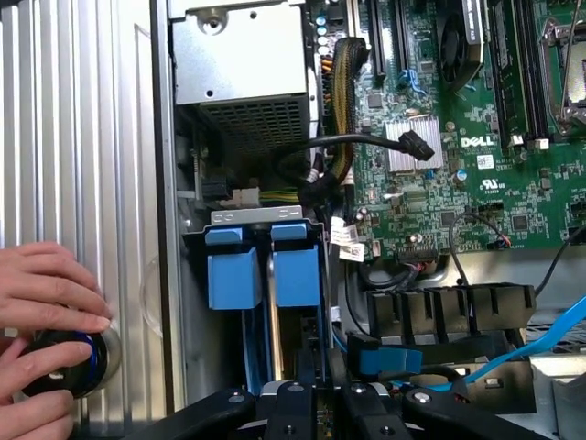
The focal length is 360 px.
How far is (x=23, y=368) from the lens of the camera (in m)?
0.25

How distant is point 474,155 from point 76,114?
1.260 feet

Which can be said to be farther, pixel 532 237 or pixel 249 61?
pixel 532 237

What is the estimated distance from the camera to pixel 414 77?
1.004 feet

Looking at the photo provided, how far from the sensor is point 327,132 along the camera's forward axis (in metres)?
0.31

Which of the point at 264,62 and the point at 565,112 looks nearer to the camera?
the point at 264,62

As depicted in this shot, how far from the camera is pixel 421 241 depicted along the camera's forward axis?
0.31 m

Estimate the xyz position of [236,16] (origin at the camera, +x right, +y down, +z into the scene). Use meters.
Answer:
(-0.027, -0.102, 0.175)

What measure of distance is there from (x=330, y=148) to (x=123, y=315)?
250 millimetres

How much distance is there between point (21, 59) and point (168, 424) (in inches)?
17.12

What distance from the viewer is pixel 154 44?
0.565 feet

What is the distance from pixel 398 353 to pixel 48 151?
384 mm

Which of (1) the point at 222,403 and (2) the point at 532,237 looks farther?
(2) the point at 532,237

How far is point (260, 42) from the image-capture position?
0.567ft

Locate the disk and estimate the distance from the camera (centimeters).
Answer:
(298,270), 17.4 centimeters

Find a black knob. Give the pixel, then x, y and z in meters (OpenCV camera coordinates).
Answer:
(70, 374), at (-0.180, 0.122, 0.291)

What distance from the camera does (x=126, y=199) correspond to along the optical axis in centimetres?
35.2

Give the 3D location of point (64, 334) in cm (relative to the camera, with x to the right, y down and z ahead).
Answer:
(-19.2, 9.3, 30.1)

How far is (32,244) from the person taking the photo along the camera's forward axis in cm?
30.6
